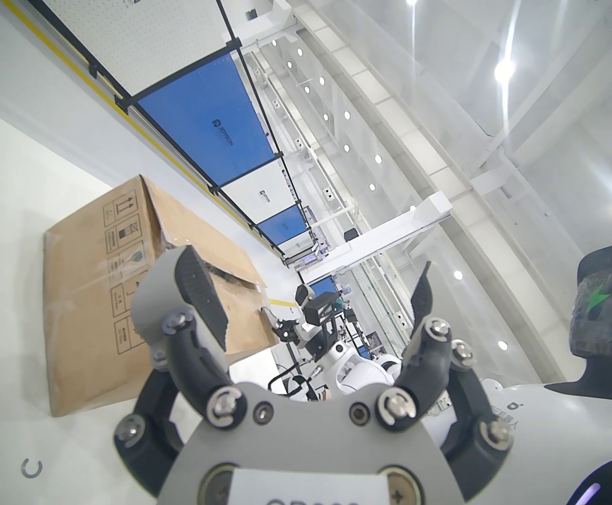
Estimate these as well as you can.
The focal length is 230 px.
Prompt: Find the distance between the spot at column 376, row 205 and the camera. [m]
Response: 6.88 m

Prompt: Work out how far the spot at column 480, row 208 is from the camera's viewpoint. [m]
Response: 4.73 m

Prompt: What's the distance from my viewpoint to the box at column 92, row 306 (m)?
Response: 0.23 m

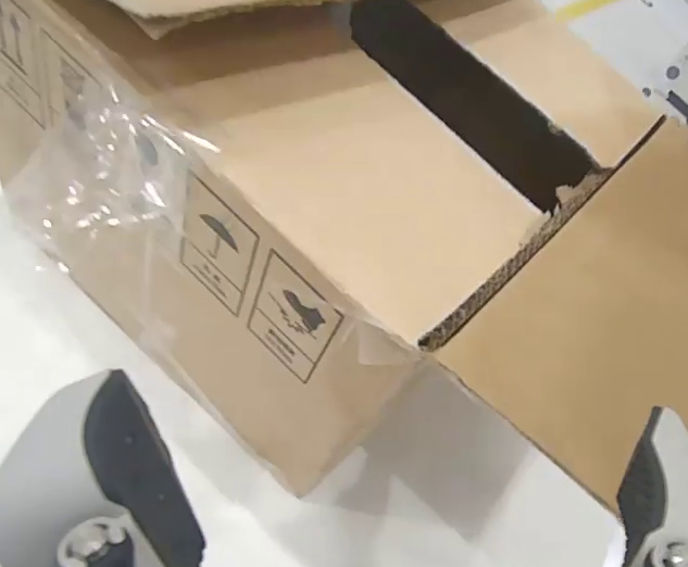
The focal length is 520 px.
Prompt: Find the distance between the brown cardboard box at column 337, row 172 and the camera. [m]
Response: 0.20 m

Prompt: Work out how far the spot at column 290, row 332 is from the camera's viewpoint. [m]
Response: 0.19 m

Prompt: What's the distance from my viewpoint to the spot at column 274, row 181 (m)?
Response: 0.19 m

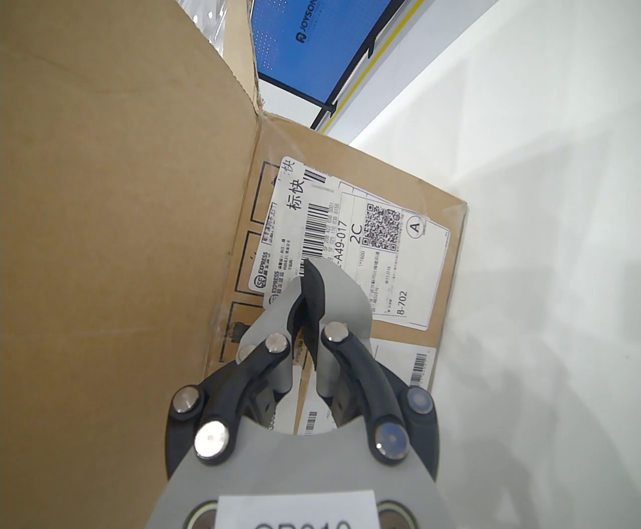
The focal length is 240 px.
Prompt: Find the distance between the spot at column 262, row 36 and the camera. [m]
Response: 2.02 m

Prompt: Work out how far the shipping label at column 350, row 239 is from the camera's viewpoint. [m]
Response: 0.15 m

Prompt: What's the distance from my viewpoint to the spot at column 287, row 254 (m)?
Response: 0.14 m

